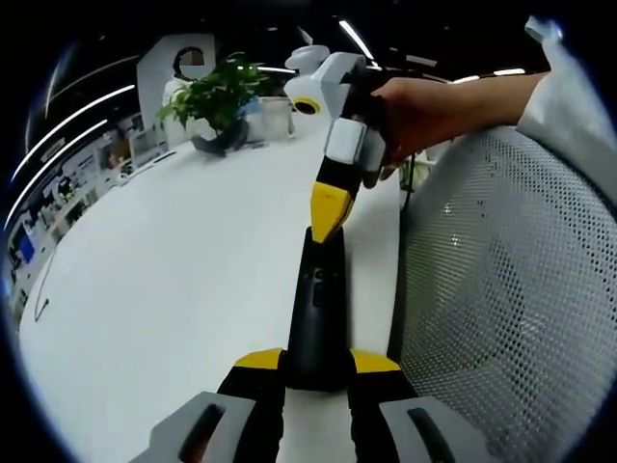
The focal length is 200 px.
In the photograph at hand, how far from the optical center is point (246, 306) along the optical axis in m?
0.157

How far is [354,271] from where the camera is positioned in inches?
7.12

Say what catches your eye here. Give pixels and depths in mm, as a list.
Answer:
- slim black remote control (316, 309): 133 mm
- white table (174, 280): 175 mm
- potted plant (222, 96): 425 mm

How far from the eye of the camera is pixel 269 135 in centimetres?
53.5

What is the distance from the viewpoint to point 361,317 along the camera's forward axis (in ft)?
0.482

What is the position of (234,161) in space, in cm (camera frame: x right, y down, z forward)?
(-20.3, -20.6, 43.1)

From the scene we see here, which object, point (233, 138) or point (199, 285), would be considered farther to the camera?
point (233, 138)

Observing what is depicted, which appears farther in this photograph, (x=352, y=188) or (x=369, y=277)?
(x=369, y=277)

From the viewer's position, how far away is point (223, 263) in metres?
0.192

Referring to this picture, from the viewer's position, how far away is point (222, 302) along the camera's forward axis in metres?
0.159

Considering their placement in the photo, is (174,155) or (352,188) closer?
(352,188)

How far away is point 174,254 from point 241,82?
53.9 cm

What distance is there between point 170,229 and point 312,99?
0.843 ft

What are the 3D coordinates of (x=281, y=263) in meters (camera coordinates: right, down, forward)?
(-0.036, 0.016, 0.191)

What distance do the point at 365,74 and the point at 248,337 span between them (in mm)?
232

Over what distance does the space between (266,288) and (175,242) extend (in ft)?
0.514

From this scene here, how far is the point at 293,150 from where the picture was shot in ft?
1.482

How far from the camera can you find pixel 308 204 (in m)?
0.265
